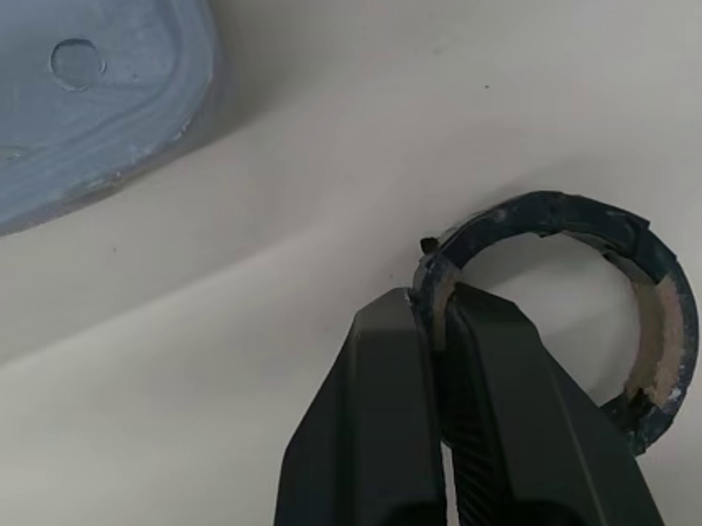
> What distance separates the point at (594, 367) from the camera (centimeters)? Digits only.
10.2
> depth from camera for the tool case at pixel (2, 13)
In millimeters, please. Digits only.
98
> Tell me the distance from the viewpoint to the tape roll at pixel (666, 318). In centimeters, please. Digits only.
9.2
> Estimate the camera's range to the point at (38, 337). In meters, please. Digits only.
0.104
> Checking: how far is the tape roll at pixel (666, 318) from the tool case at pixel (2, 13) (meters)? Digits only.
0.109
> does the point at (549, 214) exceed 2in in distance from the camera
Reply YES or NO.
YES.
